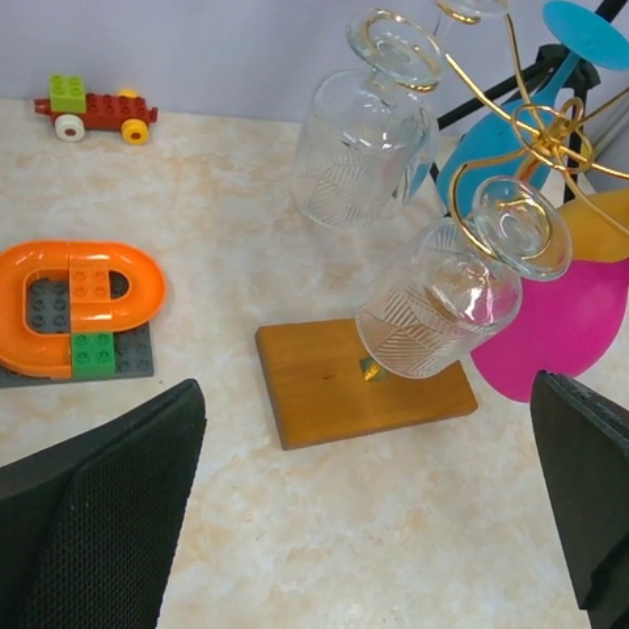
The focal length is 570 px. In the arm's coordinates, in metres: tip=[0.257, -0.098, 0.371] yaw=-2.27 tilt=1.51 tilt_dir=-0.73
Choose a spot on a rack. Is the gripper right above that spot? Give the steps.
Rack: pixel (334, 387)
Going straight down, the gripper lands at: (196, 608)
Offset right in the image ≈ 0.092 m
Offset up in the image ≈ 0.194 m
Image right, in the arm's axes = (cos(yaw), sin(yaw)) = (cos(-2.27), sin(-2.27)) = (-0.644, -0.765)
Image up, in the arm's axes = (-sin(yaw), cos(yaw)) = (0.765, -0.644)
Move = offset right × image right + offset up × image up = 0.092 × (-0.644, -0.765) + 0.194 × (0.765, -0.644) = (0.089, -0.195) m
Goal = tip + move = (0.257, -0.098) + (0.089, -0.195) = (0.346, -0.293) m
Length of the move = √(0.089² + (-0.195)²) = 0.214 m
Lined up (within 0.02 m)? 0.214 ≥ 0.02, so no
